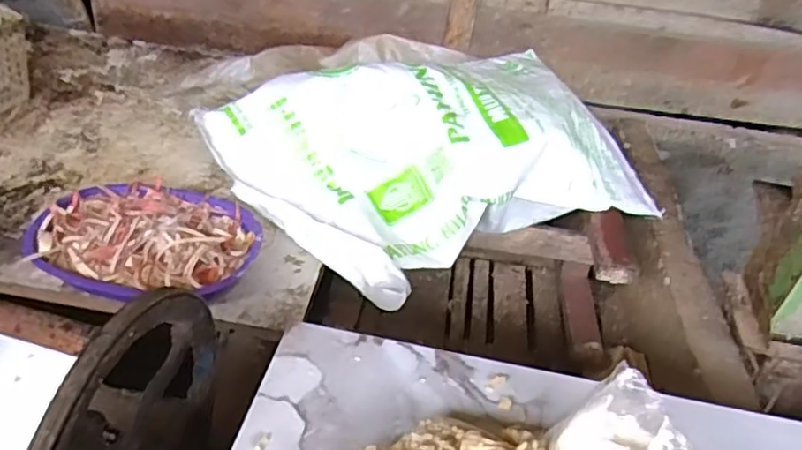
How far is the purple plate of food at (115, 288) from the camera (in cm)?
89.5
